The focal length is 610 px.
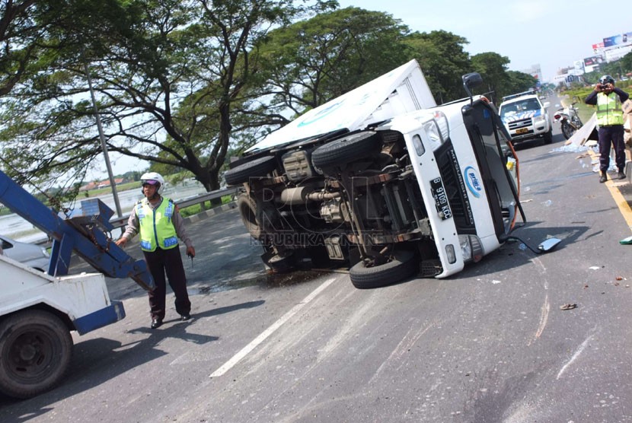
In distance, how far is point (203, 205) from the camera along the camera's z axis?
74.6 ft

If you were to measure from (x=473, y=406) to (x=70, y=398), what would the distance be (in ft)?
11.4

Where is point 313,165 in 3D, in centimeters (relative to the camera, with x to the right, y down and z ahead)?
(-3, -53, 704)

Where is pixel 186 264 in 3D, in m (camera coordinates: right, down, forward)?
(-2.41, 0.98, 11.30)

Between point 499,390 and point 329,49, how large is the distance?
30436 mm

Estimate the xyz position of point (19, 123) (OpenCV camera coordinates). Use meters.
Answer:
(-9.55, -2.83, 19.62)

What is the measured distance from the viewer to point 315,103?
33.8 meters

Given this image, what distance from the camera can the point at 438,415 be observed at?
3740mm

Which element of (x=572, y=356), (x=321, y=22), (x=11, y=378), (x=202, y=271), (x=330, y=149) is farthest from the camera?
(x=321, y=22)

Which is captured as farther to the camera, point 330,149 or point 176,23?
point 176,23

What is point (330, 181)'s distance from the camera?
7023mm

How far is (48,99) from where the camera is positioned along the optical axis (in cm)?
1983

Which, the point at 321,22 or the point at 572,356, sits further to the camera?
the point at 321,22

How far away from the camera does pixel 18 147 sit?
66.1 feet

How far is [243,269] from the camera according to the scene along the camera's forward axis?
9680mm

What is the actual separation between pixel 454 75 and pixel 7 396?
181ft

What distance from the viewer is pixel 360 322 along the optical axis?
580cm

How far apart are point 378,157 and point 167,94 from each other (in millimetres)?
17368

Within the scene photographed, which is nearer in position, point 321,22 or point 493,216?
point 493,216

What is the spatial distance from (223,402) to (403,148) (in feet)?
11.1

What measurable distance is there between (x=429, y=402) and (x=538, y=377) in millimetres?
743

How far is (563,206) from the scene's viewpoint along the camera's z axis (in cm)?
970

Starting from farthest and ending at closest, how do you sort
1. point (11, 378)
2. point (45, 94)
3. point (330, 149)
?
point (45, 94) > point (330, 149) > point (11, 378)
